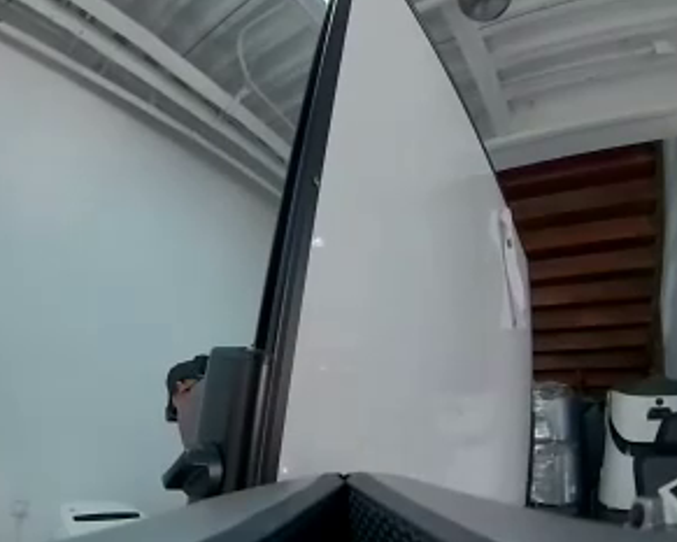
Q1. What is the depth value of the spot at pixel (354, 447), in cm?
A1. 22.2

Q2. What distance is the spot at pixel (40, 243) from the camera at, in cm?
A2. 152.9

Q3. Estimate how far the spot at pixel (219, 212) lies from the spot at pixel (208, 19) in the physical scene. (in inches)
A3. 50.0

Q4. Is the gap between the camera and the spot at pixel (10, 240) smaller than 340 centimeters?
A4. Yes.

